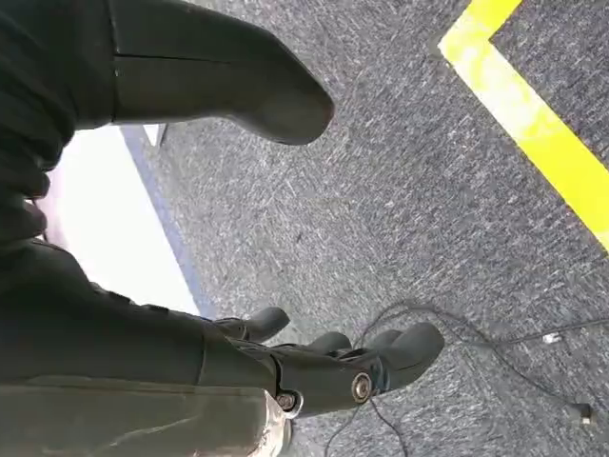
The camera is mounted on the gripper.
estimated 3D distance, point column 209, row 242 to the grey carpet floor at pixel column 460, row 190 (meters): 0.969
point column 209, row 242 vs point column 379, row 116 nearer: point column 379, row 116
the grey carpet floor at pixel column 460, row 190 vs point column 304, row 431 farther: point column 304, row 431
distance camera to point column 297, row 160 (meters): 1.030
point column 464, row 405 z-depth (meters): 0.764
